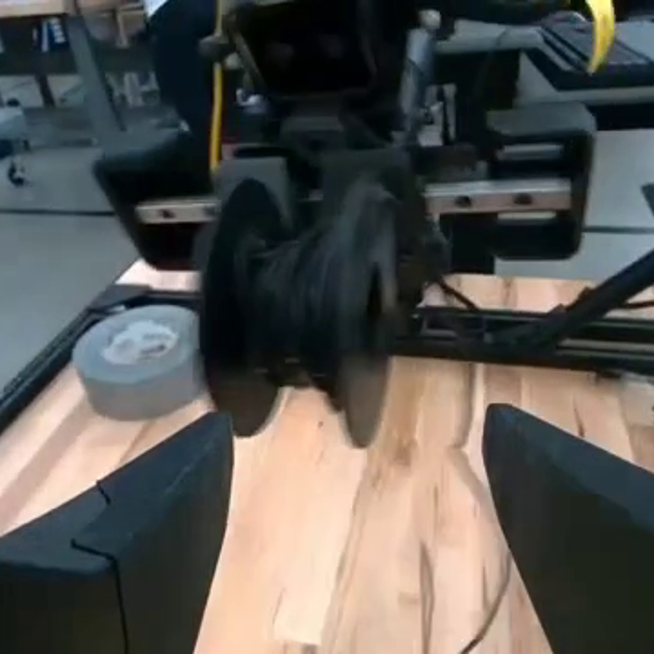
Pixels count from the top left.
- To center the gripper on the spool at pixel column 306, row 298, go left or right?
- The spool at pixel column 306, row 298? left.
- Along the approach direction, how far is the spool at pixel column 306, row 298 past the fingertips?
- 3.9 centimetres or so.
